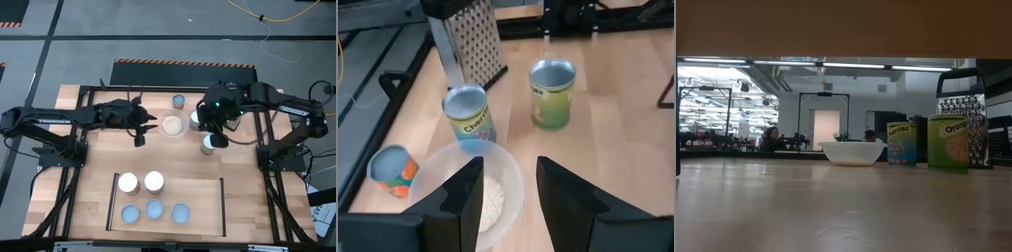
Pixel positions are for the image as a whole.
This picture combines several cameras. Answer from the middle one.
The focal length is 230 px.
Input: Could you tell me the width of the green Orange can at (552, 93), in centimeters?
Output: Around 5.8 cm, I'd say.
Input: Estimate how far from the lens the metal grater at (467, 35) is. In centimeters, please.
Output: Depth: 40.3 cm.
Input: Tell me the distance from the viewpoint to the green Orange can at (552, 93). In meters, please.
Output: Estimated at 0.331 m.
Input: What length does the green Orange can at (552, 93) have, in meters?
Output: It measures roughly 0.111 m.
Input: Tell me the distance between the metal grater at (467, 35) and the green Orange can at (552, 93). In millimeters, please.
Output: Close to 181 mm.
